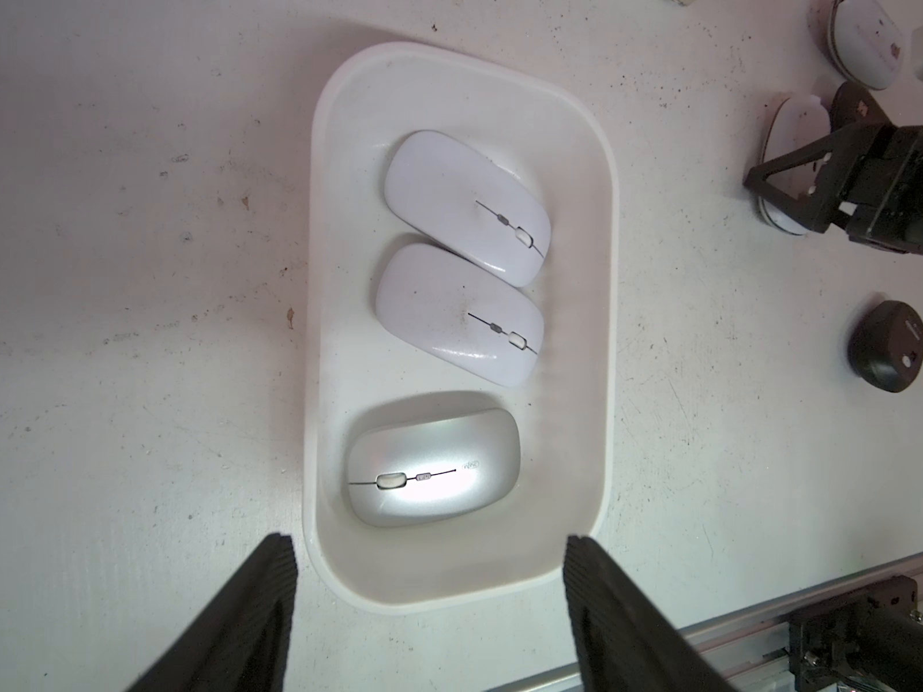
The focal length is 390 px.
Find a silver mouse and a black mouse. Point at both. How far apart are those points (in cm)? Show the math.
Silver mouse: pixel (424, 472), depth: about 22.2 cm
Black mouse: pixel (889, 335), depth: about 37.0 cm
Gap across the image: about 44.4 cm
Depth gap = 37.0 - 22.2 = 14.8 cm
Total distance = sqrt(gap across the image^2 + depth gap^2) = sqrt(44.4^2 + 14.8^2) = 46.8 cm
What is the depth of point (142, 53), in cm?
19.7
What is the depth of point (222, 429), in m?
0.209
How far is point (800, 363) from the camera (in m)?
0.370
